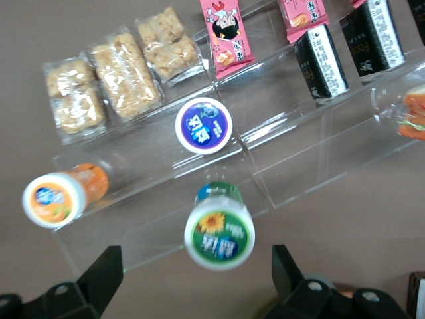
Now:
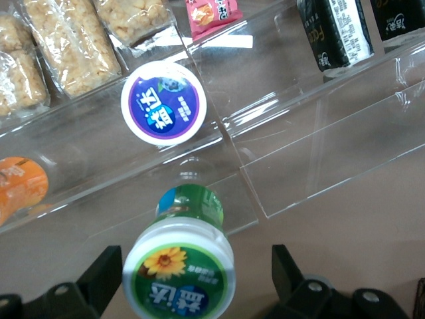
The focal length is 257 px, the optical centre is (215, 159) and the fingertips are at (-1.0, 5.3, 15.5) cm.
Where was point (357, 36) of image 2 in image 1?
[336, 77]
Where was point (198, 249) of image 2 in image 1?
[232, 213]
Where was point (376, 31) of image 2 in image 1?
[355, 69]
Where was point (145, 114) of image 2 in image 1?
[191, 132]
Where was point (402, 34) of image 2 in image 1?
[371, 74]
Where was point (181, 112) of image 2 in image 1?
[215, 131]
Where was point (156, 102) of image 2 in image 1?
[199, 124]
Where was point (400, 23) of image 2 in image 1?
[368, 66]
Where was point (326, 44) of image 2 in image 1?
[315, 81]
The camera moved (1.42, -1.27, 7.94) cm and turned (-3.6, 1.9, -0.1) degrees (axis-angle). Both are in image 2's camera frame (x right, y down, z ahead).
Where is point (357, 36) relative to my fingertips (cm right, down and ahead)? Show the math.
In image 1: (336, 77)
Lens distortion: small
Without the rotation = (336, 77) rotated by (3.6, -1.9, 0.1) degrees = (328, 60)
Shift in x = 328 - 357 = -29 px
Pixels from centre = 328 - 215 = 113 px
Depth = (focal length × move right - pixels from centre × move ahead) / shift = (257 × 1.42 - 113 × 7.94) / (-29) = (364.94 - 897.22) / (-29) = -532.28 / (-29) = 18.4 cm
Right of the camera ≈ 10.4 cm
Down from the camera ≈ -8.9 cm
Offset = (right, down, depth) - fingertips = (10.4, -8.9, 18.4) - (-1.0, 5.3, 15.5) = (11.4, -14.2, 2.9) cm
If I closed now, would that point be between the fingertips? no
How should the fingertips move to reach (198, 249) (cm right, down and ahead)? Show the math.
In image 1: (232, 213)
Lens distortion: small
Without the rotation = (232, 213) rotated by (3.6, -1.9, 0.1) degrees = (223, 196)
Shift in y = 196 - 249 = -53 px
Pixels from centre = 196 - 159 = 37 px
Depth = (focal length × move down - pixels from centre × move ahead) / shift = (257 × (-1.27) - 37 × 7.94) / (-53) = (-326.39 - 293.78) / (-53) = -620.17 / (-53) = 11.7 cm
Right of the camera = (x - centre x) × depth / focal length = (198 - 215) × 11.7 / 257 = -0.8 cm
Down from the camera = (y - centre y) × depth / focal length = (249 - 159) × 11.7 / 257 = 4.1 cm
Offset = (right, down, depth) - fingertips = (-0.8, 4.1, 11.7) - (-1.0, 5.3, 15.5) = (0.2, -1.2, -3.8) cm
If I closed now, would that point be between the fingertips? maybe
